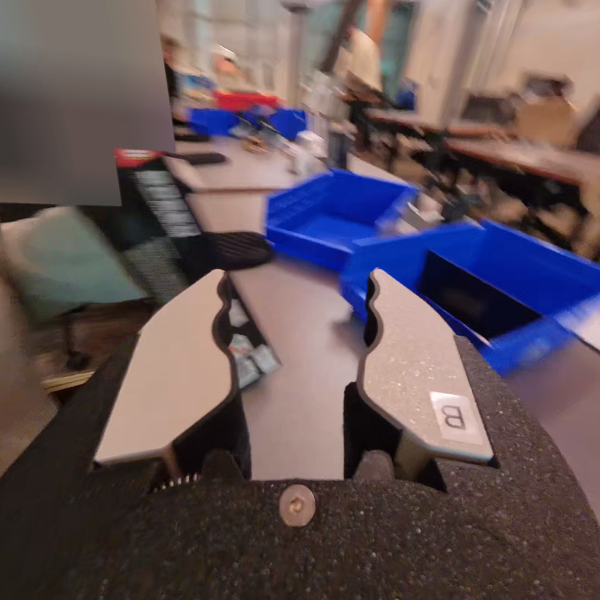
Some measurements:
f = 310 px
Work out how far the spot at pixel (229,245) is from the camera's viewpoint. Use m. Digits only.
0.561
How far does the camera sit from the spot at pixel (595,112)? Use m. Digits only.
2.083
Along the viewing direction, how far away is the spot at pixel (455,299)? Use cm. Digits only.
44.6
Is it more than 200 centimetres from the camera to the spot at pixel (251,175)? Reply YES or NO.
NO
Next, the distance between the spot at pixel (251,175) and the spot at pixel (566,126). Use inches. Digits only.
69.4
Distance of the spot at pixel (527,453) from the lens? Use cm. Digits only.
6.2
